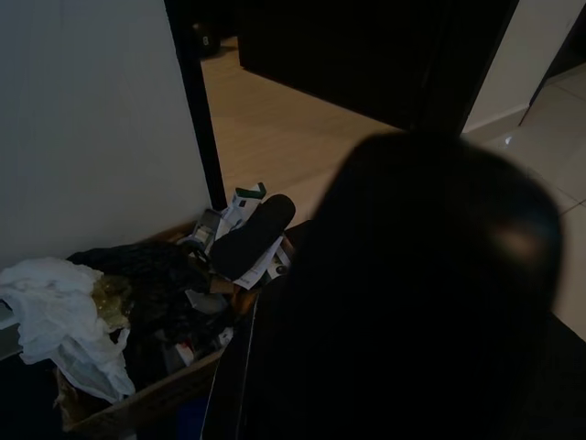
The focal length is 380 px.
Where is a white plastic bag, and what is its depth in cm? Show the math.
Location: (46, 291)
Endpoints: (44, 258), (93, 395)
Size in pixels = √((93 - 44)² + (395 - 258)²) = 145 px
Actual size ≈ 22.8 cm
Depth = focal length · actual size / size in pixels = 380 · 22.8 / 145 = 59.8 cm
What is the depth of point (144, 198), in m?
0.670
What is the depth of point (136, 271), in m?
0.641
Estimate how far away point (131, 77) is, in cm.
51.3
